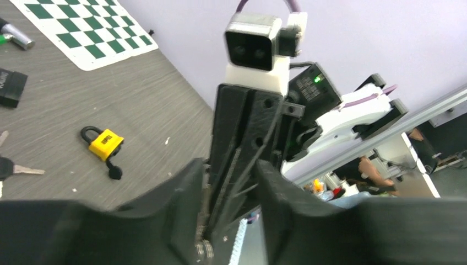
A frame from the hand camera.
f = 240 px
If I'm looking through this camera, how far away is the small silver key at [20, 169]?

It's roughly 0.306 m from the lens.

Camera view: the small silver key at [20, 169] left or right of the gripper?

Left for the small silver key at [20, 169].

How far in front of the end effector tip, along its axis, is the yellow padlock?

Roughly 0.164 m.

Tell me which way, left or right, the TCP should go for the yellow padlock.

Should be left.

